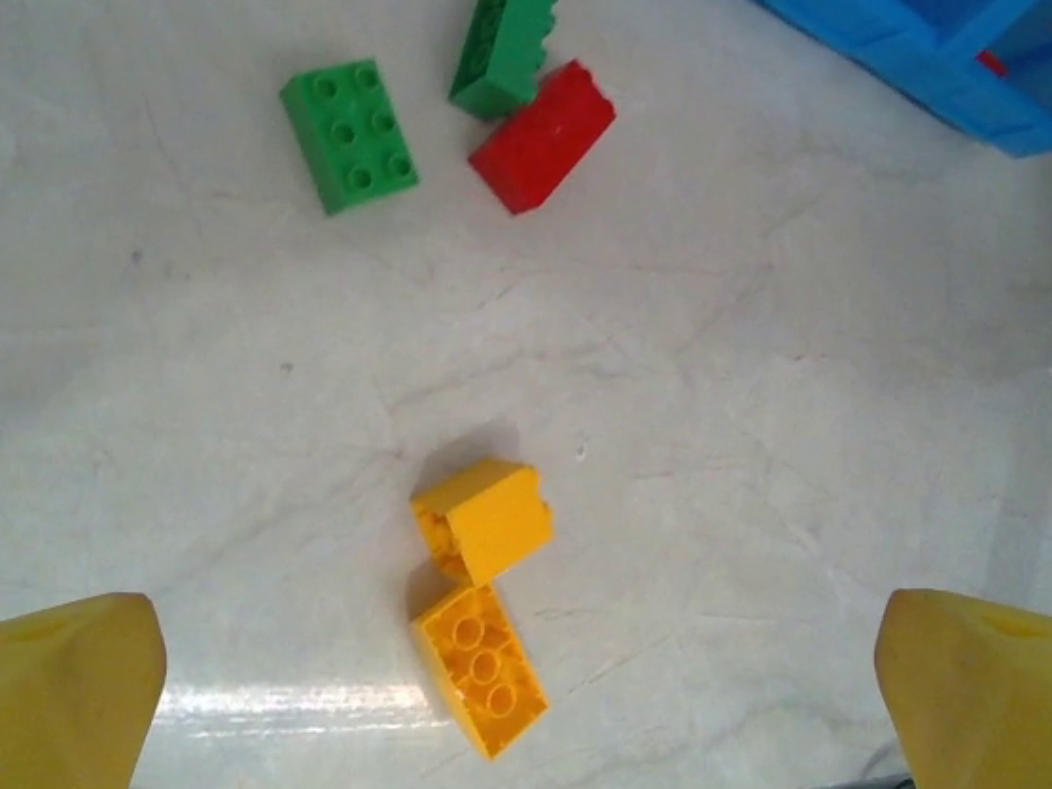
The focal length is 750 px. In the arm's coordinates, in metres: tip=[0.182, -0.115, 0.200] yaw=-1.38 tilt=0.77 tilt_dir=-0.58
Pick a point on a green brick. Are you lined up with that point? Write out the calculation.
Green brick: at (352, 135)
Where the gripper would land if lowered straight down: (201, 489)
Offset right in the image: about 0.042 m
Offset up in the image: about 0.121 m
Image right, in the arm's axes = (cos(yaw), sin(yaw)) = (cos(-1.38), sin(-1.38)) = (0.190, -0.982)
Image up, in the arm's axes = (-sin(yaw), cos(yaw)) = (0.982, 0.190)
Move = offset right * image right + offset up * image up = 0.042 * (0.190, -0.982) + 0.121 * (0.982, 0.190) = (0.127, -0.018) m
New position = tip + move = (0.182, -0.115) + (0.127, -0.018) = (0.309, -0.133) m
Distance to move = sqrt(0.127^2 + (-0.018)^2) = 0.128 m
Lined up (within 0.02 m)? 0.128 >= 0.02, so no
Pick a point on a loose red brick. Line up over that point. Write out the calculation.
Loose red brick: at (543, 137)
Where the gripper would land if lowered straight down: (201, 489)
Offset right in the image: about 0.123 m
Offset up in the image: about 0.136 m
Image right, in the arm's axes = (cos(yaw), sin(yaw)) = (cos(-1.38), sin(-1.38)) = (0.190, -0.982)
Image up, in the arm's axes = (-sin(yaw), cos(yaw)) = (0.982, 0.190)
Move = offset right * image right + offset up * image up = 0.123 * (0.190, -0.982) + 0.136 * (0.982, 0.190) = (0.157, -0.095) m
New position = tip + move = (0.182, -0.115) + (0.157, -0.095) = (0.339, -0.210) m
Distance to move = sqrt(0.157^2 + (-0.095)^2) = 0.184 m
Lined up already (within 0.02 m)? 0.184 >= 0.02, so no
